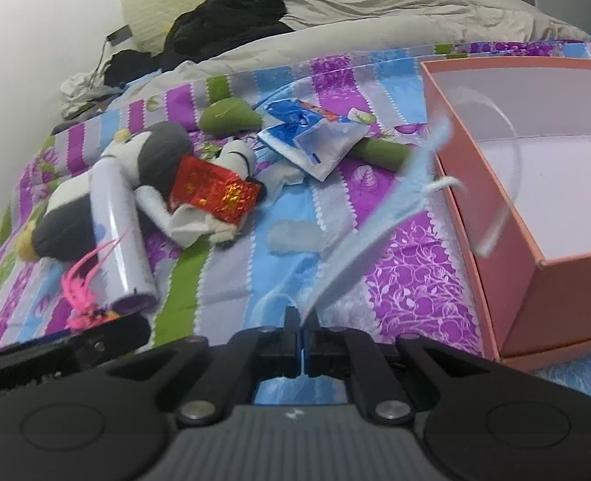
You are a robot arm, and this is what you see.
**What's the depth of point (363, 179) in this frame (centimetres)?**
39.2 centimetres

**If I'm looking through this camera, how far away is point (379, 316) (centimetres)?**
25.8 centimetres

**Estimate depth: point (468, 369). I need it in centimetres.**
7.7 centimetres

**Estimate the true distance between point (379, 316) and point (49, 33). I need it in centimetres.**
229.9 centimetres

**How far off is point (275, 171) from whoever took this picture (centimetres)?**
43.0 centimetres

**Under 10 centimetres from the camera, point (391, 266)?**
no

